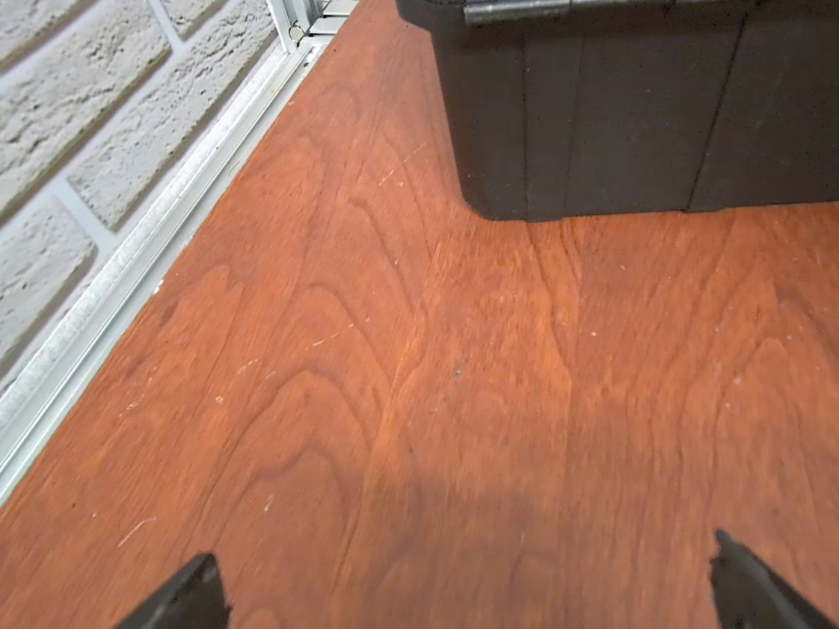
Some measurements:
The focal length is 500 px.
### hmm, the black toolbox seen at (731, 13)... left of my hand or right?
Right

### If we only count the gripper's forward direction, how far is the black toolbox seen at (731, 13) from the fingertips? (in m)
About 0.100 m

